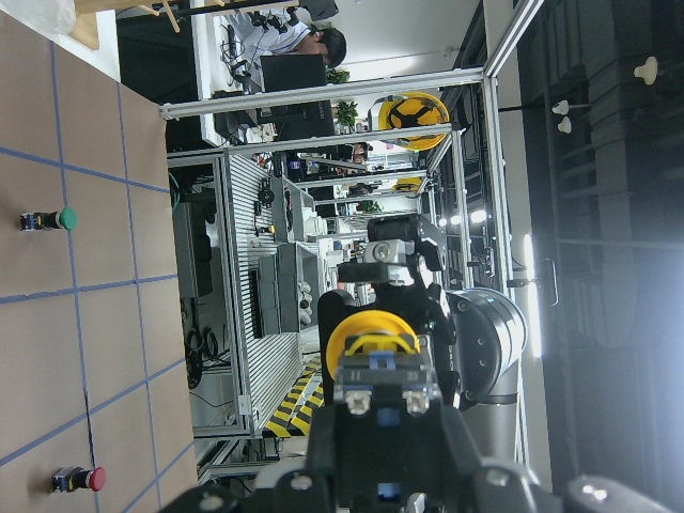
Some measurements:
> From where this photo was taken, how far away is point [397, 440]?
0.130m
> What distance is point [112, 496] from the camera at?
1.013m
> Estimate the distance from the camera to point [426, 306].
0.240m
